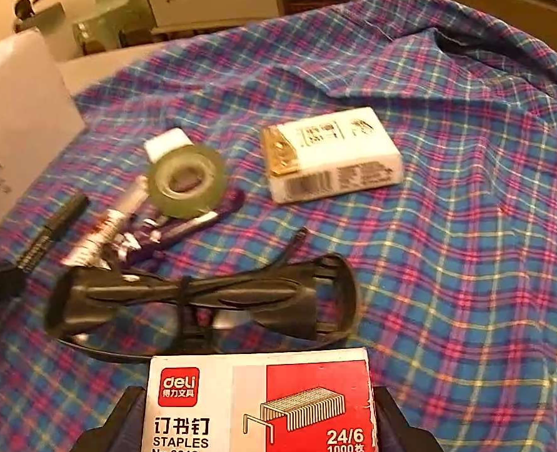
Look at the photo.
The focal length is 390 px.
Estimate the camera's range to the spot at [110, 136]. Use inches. 12.5
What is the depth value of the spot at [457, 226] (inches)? 7.5
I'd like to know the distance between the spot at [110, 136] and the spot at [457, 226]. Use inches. 11.3
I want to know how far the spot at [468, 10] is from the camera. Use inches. 11.3
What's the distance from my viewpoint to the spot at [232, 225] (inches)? 8.5
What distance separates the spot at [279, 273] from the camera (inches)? 6.4
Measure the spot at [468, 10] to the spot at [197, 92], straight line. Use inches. 10.2
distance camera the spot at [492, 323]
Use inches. 5.7
